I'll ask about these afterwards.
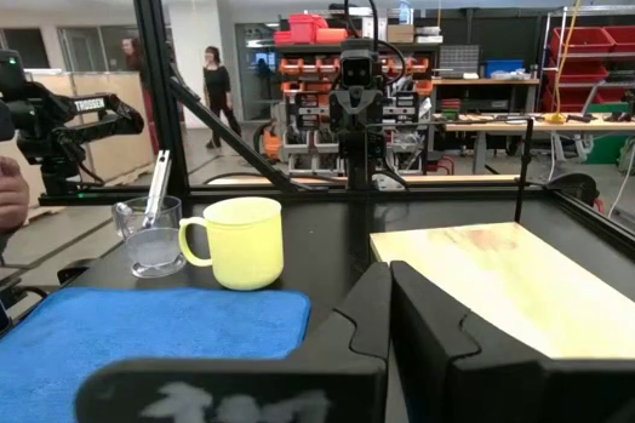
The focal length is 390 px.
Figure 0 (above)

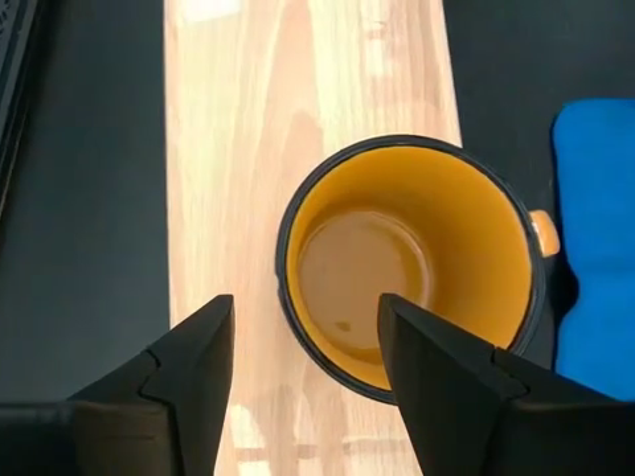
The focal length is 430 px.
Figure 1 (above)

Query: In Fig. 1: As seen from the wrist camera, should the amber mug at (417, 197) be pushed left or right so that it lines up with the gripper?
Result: Left
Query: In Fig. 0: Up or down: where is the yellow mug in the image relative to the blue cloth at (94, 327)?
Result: Up
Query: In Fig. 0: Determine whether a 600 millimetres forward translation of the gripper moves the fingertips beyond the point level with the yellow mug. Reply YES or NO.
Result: YES
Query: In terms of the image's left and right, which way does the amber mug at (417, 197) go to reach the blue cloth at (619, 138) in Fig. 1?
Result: Right
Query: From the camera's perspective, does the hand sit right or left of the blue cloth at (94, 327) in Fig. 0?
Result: Right
